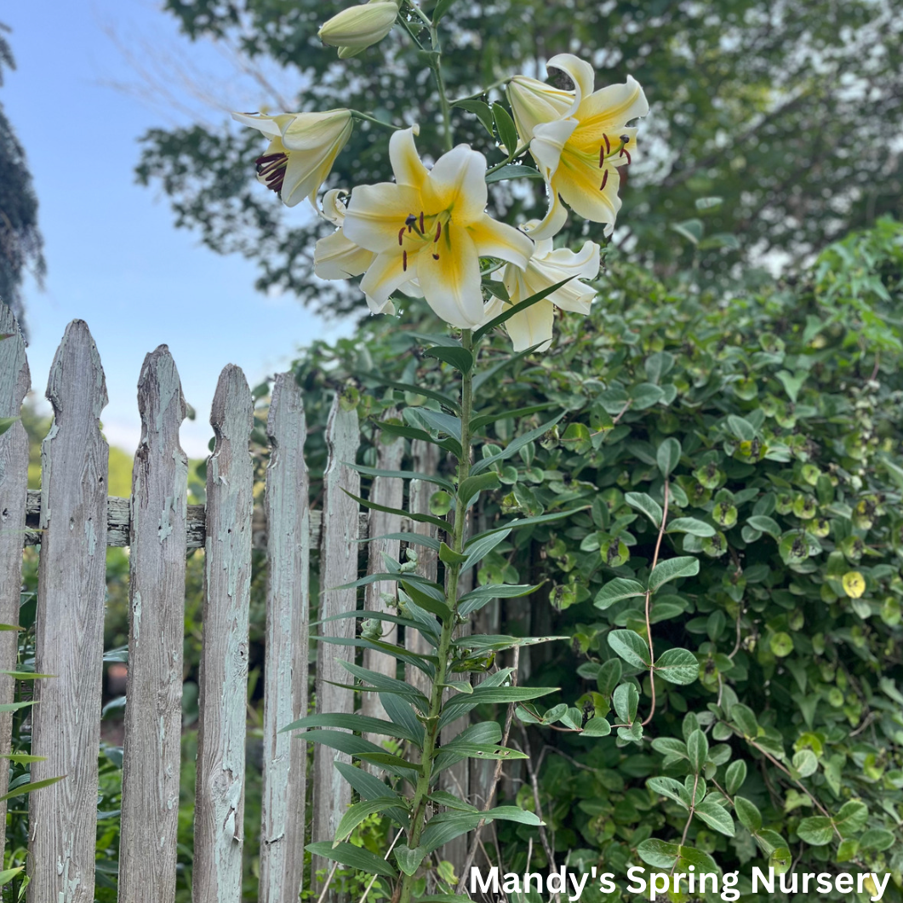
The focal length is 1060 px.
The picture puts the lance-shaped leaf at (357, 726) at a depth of 1.17 m.
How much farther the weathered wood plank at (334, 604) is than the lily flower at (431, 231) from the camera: 0.54 m.
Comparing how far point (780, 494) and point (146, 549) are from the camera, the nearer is point (146, 549).
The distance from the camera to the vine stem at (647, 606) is 1.45 m.
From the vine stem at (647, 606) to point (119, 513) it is 0.72 m.
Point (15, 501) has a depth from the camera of 1.30 m.
